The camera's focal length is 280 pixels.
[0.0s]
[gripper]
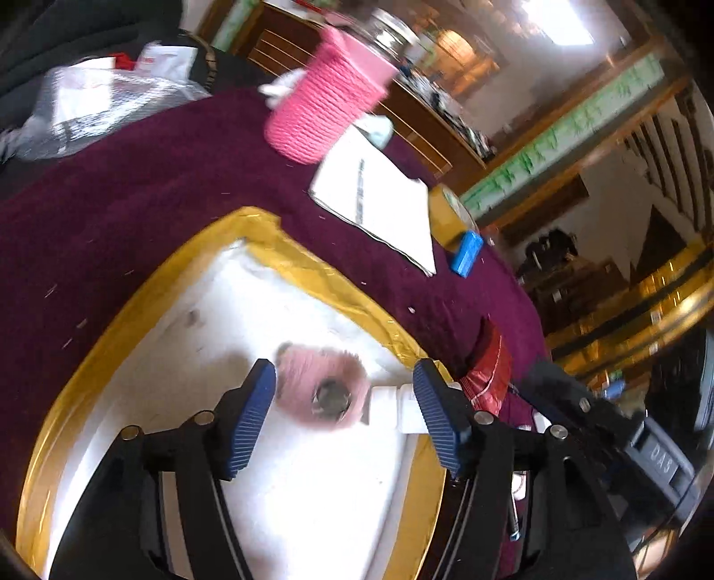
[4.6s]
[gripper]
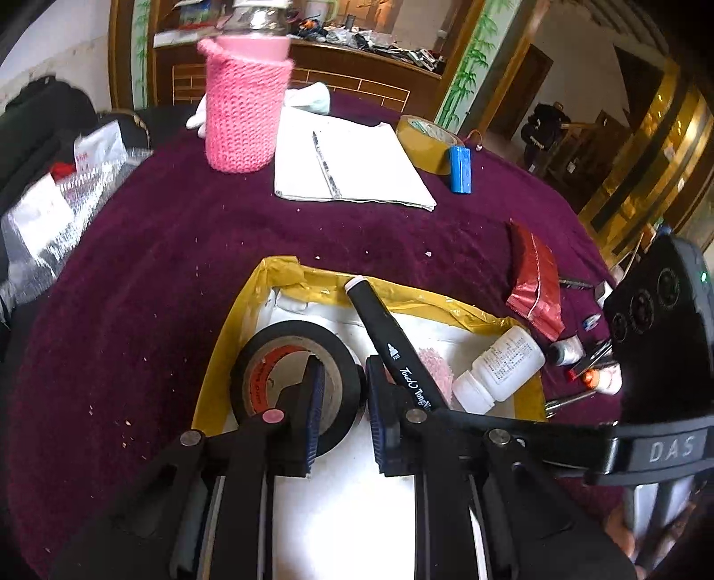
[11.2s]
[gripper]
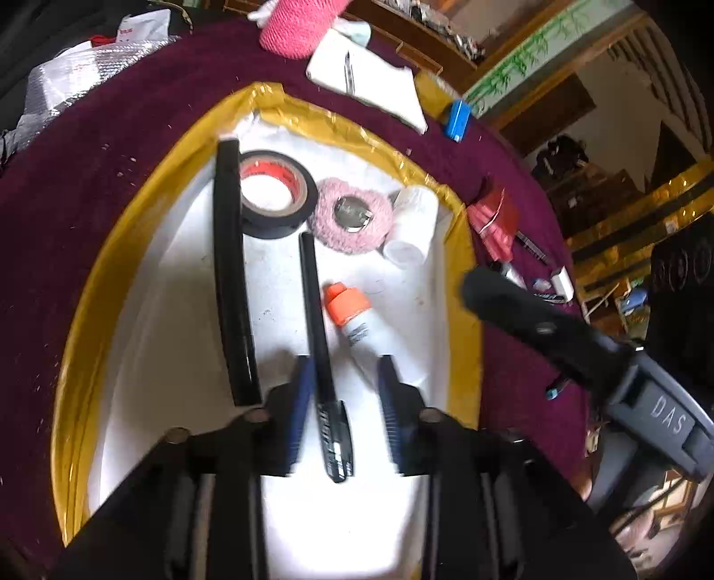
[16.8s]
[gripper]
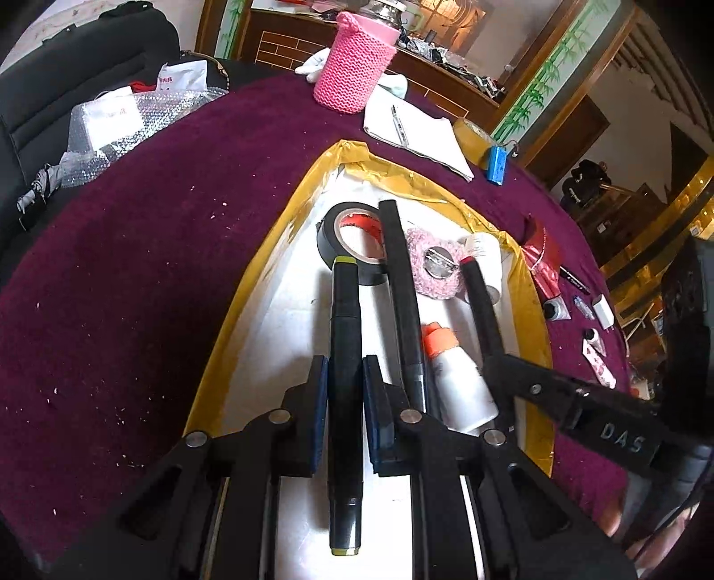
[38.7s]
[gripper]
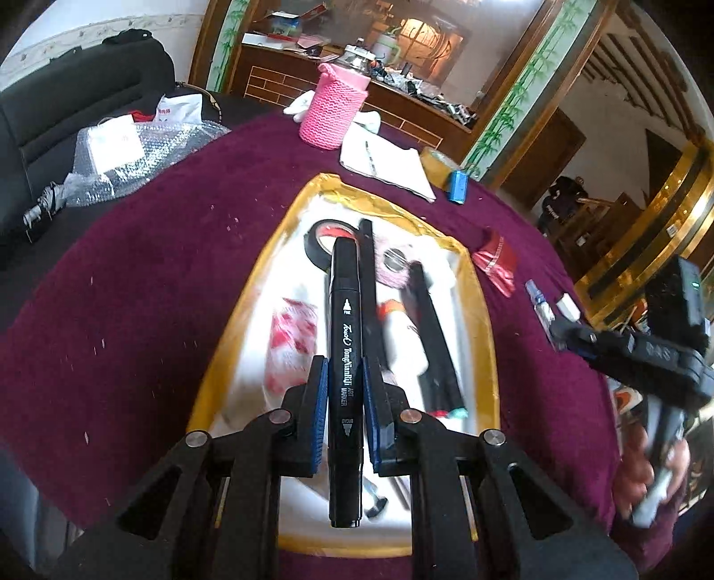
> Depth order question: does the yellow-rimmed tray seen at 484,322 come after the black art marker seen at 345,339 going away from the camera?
Yes
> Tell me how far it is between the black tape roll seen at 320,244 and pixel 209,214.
Roughly 11.0 centimeters.
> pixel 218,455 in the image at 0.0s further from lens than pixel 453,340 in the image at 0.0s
No
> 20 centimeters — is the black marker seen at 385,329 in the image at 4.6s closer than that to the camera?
Yes
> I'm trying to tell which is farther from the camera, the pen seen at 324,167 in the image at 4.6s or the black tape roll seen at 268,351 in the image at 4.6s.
Probably the pen.
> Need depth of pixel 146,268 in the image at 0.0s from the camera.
12.9 centimeters or so.
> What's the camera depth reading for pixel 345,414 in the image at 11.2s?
About 13.1 centimeters from the camera.
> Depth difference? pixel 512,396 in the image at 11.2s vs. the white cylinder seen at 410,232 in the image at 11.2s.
by 5.5 centimeters
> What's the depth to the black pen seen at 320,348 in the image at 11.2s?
14.0 centimeters from the camera.
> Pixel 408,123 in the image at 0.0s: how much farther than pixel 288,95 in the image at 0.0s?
About 68.2 centimeters further away.
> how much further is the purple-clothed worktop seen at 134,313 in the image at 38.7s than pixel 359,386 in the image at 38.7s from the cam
4.1 centimeters more distance.
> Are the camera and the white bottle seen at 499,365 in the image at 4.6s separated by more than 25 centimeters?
No
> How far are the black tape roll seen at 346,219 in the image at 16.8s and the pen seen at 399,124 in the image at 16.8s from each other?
Estimated: 25.6 centimeters.
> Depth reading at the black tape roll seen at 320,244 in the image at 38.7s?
Maybe 23.7 centimeters.
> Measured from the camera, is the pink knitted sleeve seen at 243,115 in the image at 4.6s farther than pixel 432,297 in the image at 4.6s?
Yes
